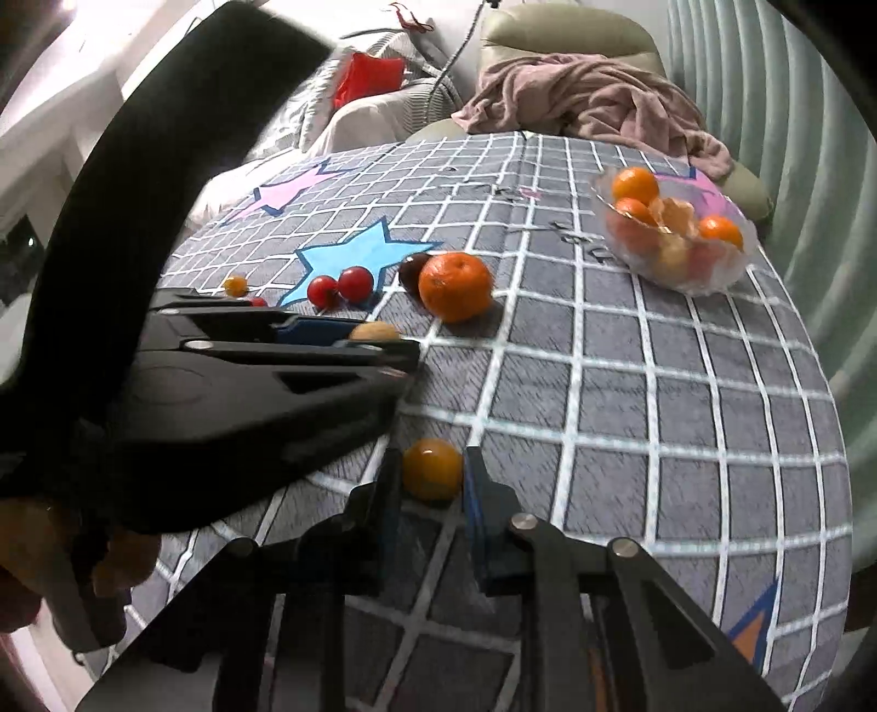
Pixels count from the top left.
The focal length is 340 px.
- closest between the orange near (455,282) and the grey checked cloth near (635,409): The grey checked cloth.
